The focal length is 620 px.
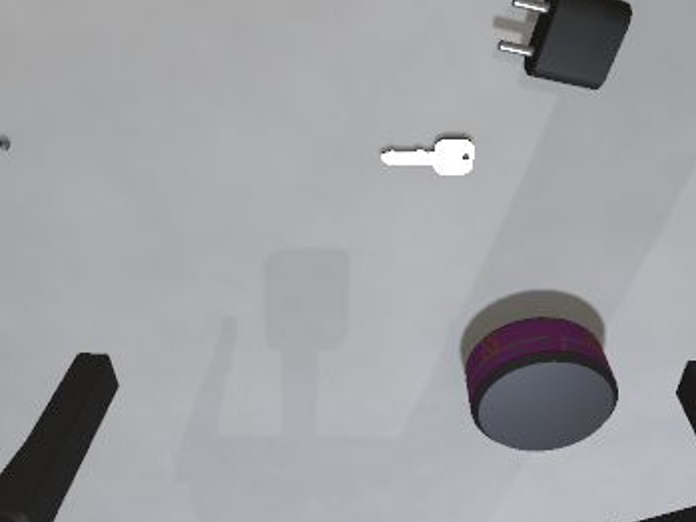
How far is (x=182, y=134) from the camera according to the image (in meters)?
0.301

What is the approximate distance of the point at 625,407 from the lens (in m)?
0.411

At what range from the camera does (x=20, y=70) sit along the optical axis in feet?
0.935

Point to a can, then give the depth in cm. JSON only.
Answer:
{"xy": [539, 385], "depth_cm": 34.9}

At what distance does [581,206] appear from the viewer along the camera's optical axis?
317mm

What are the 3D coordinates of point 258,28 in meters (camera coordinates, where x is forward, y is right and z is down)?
(0.268, -0.039, -0.102)

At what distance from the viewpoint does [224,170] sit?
31.3 cm

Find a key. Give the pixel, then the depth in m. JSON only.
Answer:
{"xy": [439, 156], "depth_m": 0.299}

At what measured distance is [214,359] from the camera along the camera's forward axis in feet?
1.297

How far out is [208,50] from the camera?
0.903ft

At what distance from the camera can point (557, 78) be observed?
0.258m

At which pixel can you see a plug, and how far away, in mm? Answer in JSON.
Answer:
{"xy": [573, 36], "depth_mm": 245}
